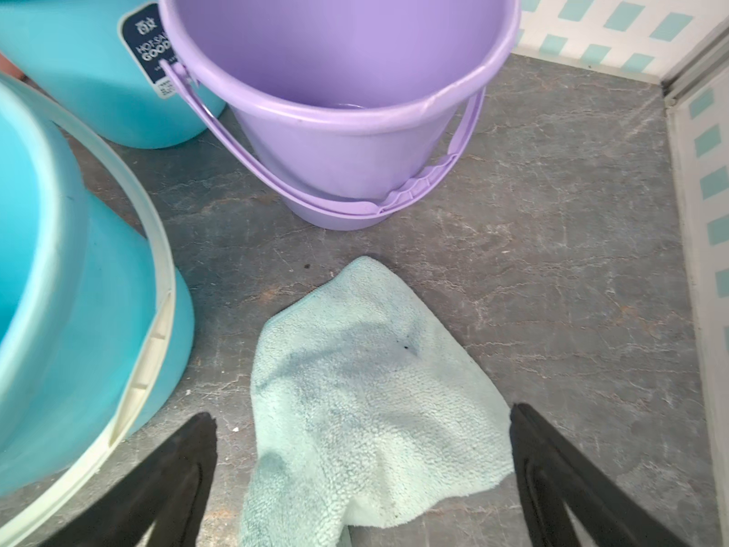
What's the z-distance of point [688, 448] from the camera?

About 29.5 centimeters.

So how far away from us is the cloth near [372, 407] in this picture?

About 24.8 centimeters.

If I'm looking through this camera, how far away is point [67, 410]?

About 14.7 centimeters.

At what distance from the camera does point [473, 29] appear?

About 22.3 centimeters.

Less than 60 centimeters between the lens and point [483, 443]?

Yes.

Point [601, 105] closer than point [483, 399]?

No.

